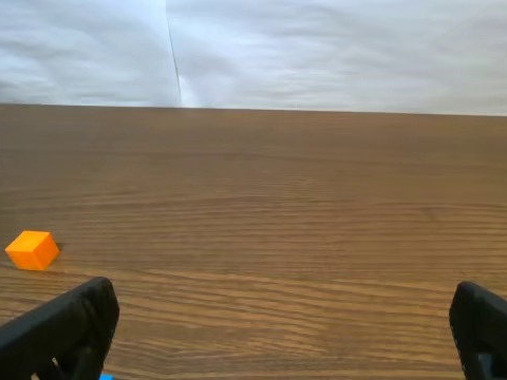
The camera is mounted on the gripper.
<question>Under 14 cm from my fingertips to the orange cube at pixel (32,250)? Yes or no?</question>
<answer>No.</answer>
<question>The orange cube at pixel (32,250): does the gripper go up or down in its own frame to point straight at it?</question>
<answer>Down.</answer>
